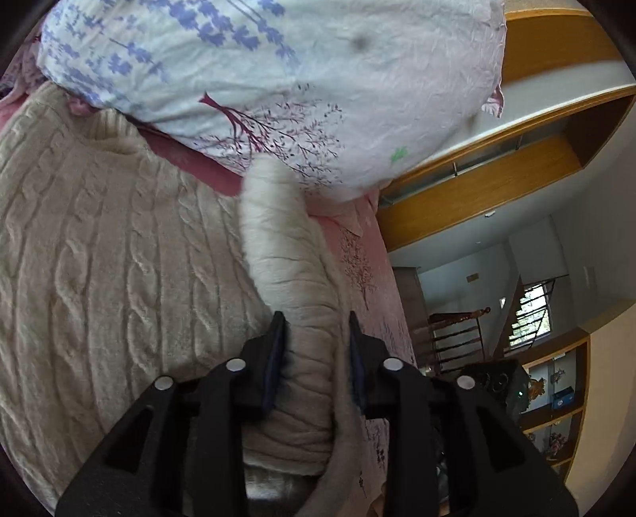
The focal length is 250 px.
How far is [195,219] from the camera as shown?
0.380 feet

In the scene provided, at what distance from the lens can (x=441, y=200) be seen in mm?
1339

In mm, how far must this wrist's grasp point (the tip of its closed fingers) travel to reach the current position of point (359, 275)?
227

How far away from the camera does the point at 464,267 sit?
3.783 metres

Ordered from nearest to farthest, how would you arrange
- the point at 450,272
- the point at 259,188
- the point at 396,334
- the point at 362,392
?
the point at 362,392, the point at 259,188, the point at 396,334, the point at 450,272

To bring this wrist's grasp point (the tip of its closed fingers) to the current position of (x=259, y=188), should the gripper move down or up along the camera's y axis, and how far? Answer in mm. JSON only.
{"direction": "up", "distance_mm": 80}

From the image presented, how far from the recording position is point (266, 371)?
3.01 inches

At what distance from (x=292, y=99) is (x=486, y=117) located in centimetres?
50.7

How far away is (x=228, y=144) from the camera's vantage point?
150mm

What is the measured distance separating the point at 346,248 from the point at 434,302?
4377 millimetres

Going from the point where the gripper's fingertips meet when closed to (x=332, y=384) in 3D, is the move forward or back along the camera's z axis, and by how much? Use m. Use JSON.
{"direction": "back", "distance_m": 0.030}

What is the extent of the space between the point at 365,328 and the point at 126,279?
286 millimetres

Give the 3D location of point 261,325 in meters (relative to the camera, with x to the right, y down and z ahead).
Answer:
(-0.029, 0.035, 0.124)

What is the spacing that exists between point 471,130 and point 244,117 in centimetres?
54.0

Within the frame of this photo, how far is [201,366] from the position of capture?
0.294 feet

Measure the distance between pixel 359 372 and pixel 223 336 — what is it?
0.063 metres

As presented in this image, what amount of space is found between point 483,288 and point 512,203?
10.359 ft

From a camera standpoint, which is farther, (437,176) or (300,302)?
(437,176)

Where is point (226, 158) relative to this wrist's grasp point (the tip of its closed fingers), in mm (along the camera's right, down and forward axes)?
(-68, -111, 33)

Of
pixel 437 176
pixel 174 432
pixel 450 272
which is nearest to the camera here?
pixel 174 432

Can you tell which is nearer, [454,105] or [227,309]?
[227,309]

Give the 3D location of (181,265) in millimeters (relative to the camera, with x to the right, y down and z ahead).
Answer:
(-62, 3, 100)

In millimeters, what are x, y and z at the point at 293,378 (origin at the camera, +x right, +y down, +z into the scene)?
(-10, 51, 96)

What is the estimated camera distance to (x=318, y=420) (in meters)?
0.087

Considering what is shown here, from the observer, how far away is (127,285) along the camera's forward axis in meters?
0.075

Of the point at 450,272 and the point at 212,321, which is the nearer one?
the point at 212,321

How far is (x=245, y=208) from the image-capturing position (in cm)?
14.2
